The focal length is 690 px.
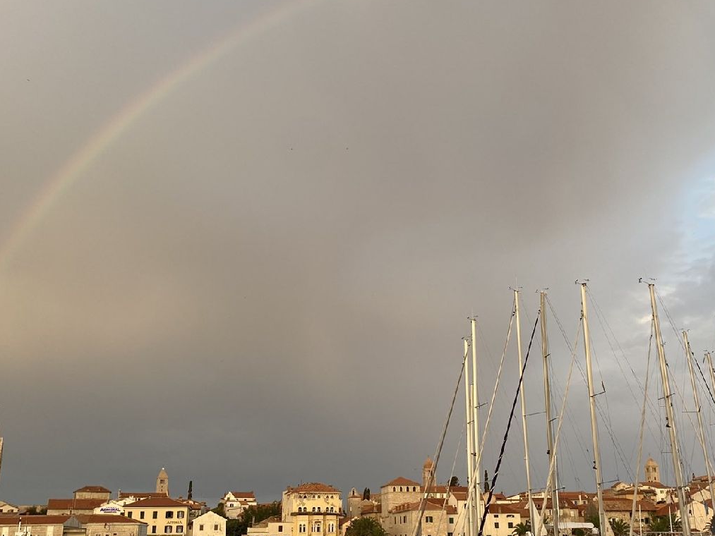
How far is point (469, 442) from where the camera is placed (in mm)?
55750

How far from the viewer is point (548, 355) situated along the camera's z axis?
46.4 meters

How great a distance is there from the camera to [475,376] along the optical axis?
57.9 metres

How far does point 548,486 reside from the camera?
41253 millimetres

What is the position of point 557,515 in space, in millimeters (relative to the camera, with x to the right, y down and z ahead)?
(11684, 14577, 41217)

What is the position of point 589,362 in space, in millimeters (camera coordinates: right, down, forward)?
(13983, 5739, 42558)

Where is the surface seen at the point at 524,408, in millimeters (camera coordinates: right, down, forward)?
(11583, 9856, 48877)

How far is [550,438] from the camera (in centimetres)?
4447

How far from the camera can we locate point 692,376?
208 feet

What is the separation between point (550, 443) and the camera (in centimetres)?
4453

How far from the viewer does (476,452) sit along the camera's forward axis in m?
55.6

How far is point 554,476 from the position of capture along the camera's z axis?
41.4 meters

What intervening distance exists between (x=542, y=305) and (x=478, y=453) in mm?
13210
